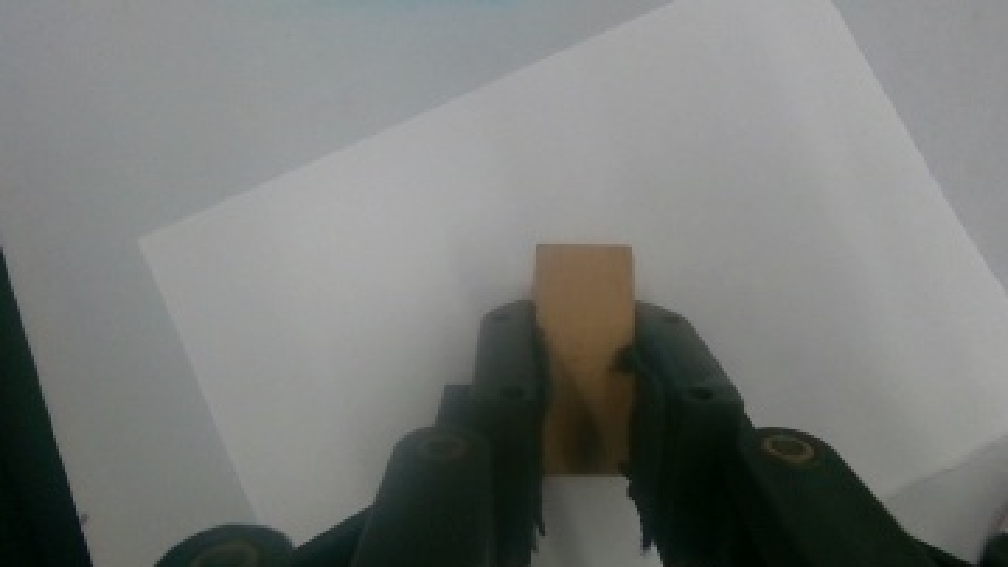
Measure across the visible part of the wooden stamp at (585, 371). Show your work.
True size ≈ 3.4 cm
Edge pixels: (585, 245), (585, 472)
Size in pixels = 472 − 245 = 227 px
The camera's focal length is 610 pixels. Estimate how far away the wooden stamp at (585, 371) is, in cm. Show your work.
Distance from the camera = focal length × true size / size in pixels = 610 × 3.4 / 227 = 9.1 cm
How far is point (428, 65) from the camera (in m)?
0.122
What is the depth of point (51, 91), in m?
0.119
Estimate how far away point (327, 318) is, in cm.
11.5
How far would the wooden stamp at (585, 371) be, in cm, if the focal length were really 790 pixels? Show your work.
Distance from the camera = focal length × true size / size in pixels = 790 × 3.4 / 227 = 11.8 cm
